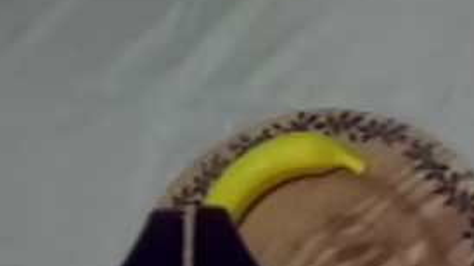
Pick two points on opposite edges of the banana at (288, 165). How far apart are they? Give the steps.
True span ≈ 10.8 cm
Opposite edges: (207, 198), (339, 146)
Span in the image = √((339 − 207)² + (198 − 146)²) = 142 px
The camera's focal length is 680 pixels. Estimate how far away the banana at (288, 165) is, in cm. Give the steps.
Distance from the camera = focal length × true span / span in the image = 680 × 10.8 / 142 = 51.7 cm
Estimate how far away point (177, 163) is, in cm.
58.1
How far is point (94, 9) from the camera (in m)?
0.73
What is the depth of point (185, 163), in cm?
57.8
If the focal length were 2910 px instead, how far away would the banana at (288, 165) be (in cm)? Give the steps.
Distance from the camera = focal length × true span / span in the image = 2910 × 10.8 / 142 = 221.3 cm
